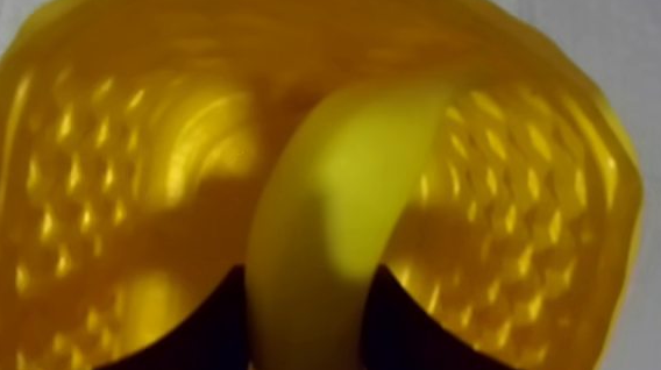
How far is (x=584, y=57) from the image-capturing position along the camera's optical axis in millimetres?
221

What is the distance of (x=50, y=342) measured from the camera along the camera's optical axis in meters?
0.122

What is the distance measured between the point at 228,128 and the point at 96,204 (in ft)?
0.212

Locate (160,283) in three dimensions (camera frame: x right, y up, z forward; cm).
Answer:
(-7.3, -4.2, 18.1)

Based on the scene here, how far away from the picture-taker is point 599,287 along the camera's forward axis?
0.411 feet

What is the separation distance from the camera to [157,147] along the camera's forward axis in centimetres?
16.5

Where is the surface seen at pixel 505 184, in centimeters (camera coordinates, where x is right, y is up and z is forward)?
(6.6, 0.0, 16.1)

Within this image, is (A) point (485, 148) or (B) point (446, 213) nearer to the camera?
(A) point (485, 148)

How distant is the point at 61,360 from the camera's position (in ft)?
0.418

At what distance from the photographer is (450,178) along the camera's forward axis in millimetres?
181

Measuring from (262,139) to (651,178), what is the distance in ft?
0.790

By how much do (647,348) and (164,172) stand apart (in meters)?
0.329

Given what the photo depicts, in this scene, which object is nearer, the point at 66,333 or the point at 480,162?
the point at 66,333

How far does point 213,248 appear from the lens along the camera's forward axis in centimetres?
18.9

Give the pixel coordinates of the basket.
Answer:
(73, 186)

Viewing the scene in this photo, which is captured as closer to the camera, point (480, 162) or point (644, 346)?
point (480, 162)

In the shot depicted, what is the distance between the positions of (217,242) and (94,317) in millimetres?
62

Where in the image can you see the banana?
(341, 175)

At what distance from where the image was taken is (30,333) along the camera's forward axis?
4.41 inches
